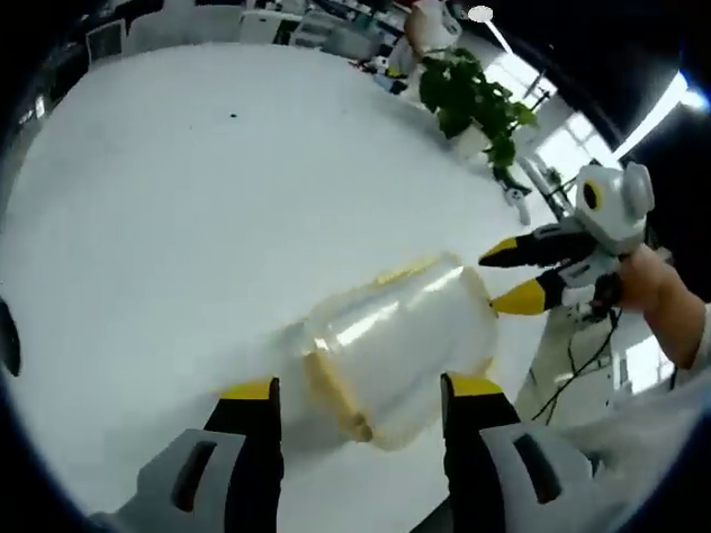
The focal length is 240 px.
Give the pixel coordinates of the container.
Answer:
[395, 344]

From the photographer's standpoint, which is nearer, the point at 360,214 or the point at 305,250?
the point at 305,250

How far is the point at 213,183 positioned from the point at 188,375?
195mm

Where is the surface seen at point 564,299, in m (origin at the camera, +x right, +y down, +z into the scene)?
(0.174, 0.027, 0.140)

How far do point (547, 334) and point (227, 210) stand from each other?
3136 mm

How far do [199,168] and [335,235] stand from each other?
0.608 feet

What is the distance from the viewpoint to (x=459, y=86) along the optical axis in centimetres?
42.3

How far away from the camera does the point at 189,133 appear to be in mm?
231

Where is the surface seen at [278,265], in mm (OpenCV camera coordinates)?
(-72, -1, 215)

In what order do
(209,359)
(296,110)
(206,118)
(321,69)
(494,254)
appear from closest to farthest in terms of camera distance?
(209,359) → (494,254) → (206,118) → (296,110) → (321,69)

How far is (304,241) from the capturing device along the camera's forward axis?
0.239m

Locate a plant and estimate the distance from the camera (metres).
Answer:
(474, 98), 0.417 metres

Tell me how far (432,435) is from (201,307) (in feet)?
0.840

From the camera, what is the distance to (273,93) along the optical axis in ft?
1.172

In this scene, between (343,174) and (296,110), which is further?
(296,110)

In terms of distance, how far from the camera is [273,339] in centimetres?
18.3

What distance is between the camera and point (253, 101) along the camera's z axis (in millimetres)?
318

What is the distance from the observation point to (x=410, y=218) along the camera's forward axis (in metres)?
0.338

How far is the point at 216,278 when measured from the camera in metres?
0.182
